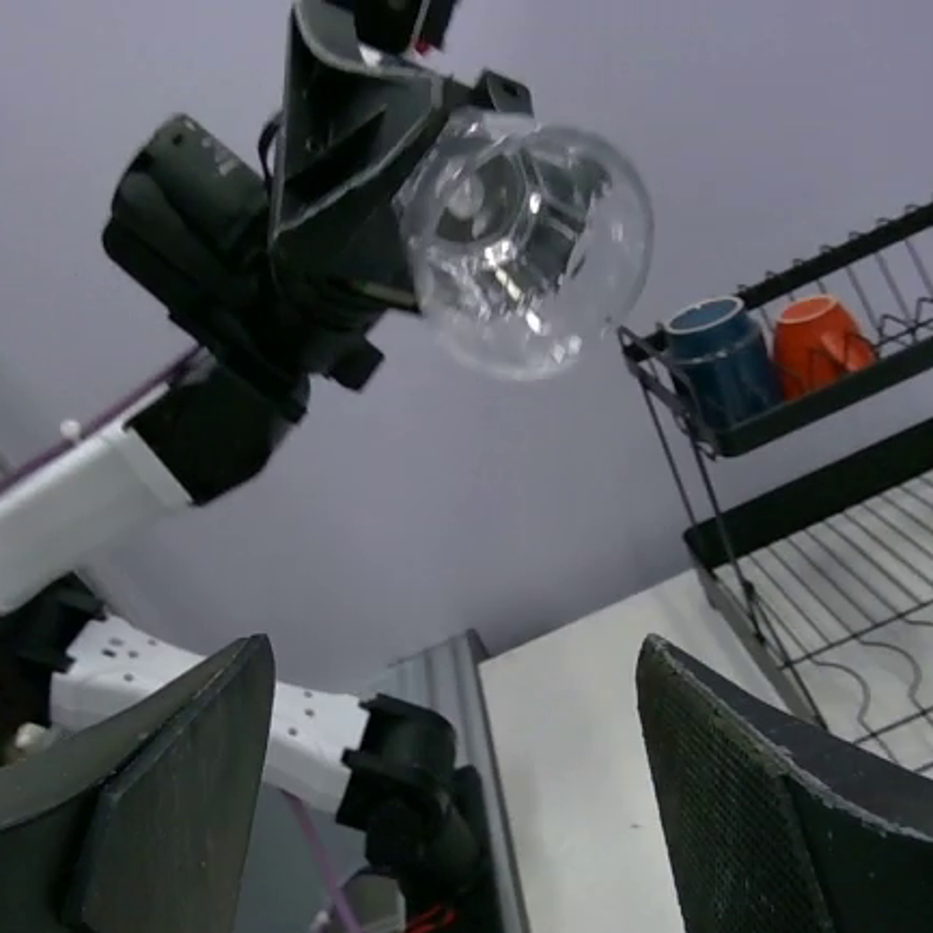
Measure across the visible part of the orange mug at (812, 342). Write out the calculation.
Real size ≈ 5.6 cm
Endpoints: (774, 362), (857, 321)
Size in pixels = √((857 - 774)² + (362 - 321)²) = 93 px
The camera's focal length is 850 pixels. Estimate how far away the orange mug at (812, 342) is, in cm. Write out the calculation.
Distance from the camera = focal length × real size / size in pixels = 850 × 5.6 / 93 = 51.2 cm
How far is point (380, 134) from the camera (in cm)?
24.2
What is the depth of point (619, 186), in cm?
21.4
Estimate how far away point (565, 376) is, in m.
0.76
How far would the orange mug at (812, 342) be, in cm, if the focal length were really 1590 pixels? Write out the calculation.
Distance from the camera = focal length × real size / size in pixels = 1590 × 5.6 / 93 = 95.7 cm
